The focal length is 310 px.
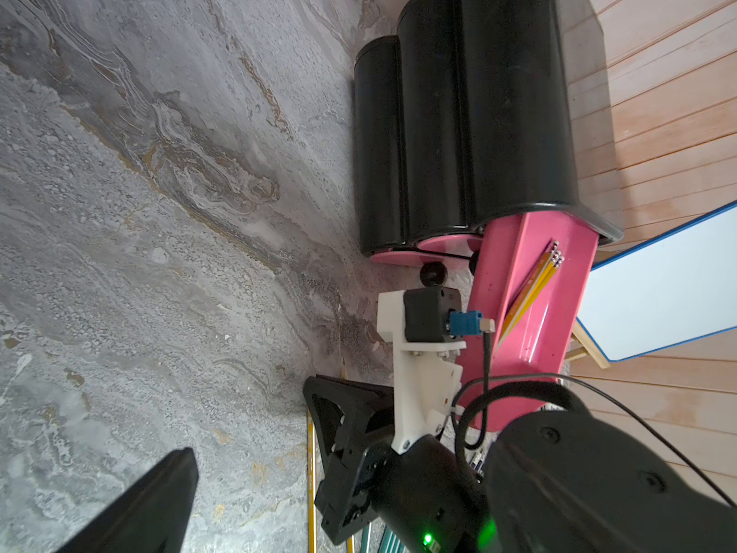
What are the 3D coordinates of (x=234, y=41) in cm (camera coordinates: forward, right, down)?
(25.1, -11.2, -18.2)

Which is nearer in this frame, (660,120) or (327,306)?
(327,306)

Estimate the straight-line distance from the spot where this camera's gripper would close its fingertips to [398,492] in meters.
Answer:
0.11

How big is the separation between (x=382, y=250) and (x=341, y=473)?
0.18 meters

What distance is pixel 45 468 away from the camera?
0.15m

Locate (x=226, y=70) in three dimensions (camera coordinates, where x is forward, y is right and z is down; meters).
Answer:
(0.244, -0.116, -0.156)

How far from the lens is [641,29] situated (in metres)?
0.42

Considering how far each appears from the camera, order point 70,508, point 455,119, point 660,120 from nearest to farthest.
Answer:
1. point 70,508
2. point 455,119
3. point 660,120

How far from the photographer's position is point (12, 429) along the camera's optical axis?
0.463 feet

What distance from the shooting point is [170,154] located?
208mm

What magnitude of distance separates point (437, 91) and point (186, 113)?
7.62 inches

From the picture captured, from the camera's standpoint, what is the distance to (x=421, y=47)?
26.2cm

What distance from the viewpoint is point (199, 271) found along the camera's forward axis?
21.4cm

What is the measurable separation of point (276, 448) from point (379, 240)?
18.8 centimetres

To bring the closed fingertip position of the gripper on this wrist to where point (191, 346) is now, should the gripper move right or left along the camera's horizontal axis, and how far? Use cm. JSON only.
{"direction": "left", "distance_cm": 11.5}

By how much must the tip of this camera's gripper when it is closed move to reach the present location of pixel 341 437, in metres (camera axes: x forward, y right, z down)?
(0.106, -0.010, 0.046)

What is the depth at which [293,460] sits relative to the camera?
249 millimetres

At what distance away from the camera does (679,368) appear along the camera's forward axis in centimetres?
67.4

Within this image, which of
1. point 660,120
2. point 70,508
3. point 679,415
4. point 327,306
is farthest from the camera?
point 679,415

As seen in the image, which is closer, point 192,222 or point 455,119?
point 192,222

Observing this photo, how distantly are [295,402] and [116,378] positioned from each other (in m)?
0.13

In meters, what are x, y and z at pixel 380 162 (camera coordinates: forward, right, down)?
(0.293, 0.009, -0.098)

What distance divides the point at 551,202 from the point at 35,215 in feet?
0.99

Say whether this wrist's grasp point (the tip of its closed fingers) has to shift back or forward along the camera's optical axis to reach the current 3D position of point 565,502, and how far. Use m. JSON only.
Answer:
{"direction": "back", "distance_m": 0.022}

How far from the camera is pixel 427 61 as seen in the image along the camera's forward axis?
0.851ft

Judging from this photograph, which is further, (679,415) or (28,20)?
(679,415)

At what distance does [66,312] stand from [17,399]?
46 mm
